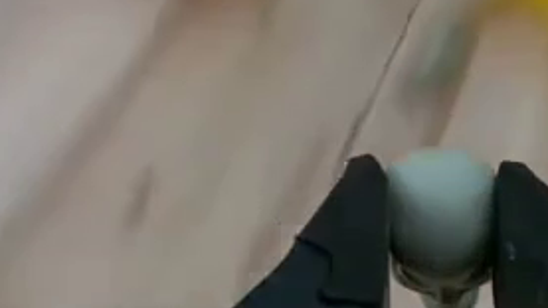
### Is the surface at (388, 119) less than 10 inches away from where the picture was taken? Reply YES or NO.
NO

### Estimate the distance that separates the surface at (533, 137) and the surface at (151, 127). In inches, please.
8.1 inches

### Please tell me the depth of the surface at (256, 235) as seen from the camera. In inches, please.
12.4 inches

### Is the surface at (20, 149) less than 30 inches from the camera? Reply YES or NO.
YES

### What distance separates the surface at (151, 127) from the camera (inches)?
13.5 inches

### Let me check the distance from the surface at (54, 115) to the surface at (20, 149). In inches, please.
0.9 inches

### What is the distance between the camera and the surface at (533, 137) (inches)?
13.4 inches

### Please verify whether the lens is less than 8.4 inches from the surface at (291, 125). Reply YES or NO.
NO

